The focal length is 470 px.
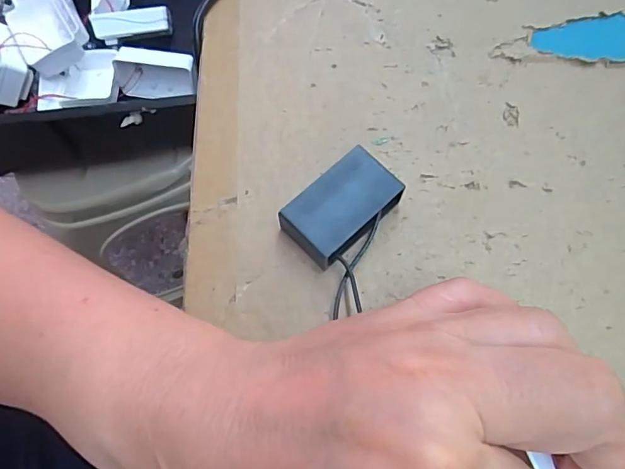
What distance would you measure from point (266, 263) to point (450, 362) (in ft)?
0.353

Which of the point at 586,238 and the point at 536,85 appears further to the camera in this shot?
the point at 536,85

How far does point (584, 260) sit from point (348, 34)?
0.529 feet

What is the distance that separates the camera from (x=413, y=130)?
229mm

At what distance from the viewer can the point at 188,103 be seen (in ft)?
1.511

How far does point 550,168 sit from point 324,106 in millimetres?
112

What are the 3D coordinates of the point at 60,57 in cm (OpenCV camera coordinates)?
(-27.5, -19.3, 51.5)

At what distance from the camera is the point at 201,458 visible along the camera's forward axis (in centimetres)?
11.9

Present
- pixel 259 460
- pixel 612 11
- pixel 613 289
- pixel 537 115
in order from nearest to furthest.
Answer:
pixel 259 460 < pixel 613 289 < pixel 537 115 < pixel 612 11

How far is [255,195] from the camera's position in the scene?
0.217 meters

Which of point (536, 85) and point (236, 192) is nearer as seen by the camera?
point (236, 192)

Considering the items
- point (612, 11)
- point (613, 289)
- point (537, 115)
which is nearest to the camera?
point (613, 289)

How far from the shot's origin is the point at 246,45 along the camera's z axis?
0.824 feet

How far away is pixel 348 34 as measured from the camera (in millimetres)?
252

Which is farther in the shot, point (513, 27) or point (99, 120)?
point (99, 120)

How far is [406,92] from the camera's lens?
23.8 centimetres

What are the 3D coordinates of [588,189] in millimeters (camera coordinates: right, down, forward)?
(127, -21, 216)

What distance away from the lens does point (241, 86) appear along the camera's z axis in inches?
9.53

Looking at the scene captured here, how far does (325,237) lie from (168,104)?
1.086 feet

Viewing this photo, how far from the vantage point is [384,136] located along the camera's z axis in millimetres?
229

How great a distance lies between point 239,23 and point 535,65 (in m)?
0.158

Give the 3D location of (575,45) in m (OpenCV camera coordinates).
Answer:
(0.139, -0.100, 0.249)

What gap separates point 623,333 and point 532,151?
0.089 meters
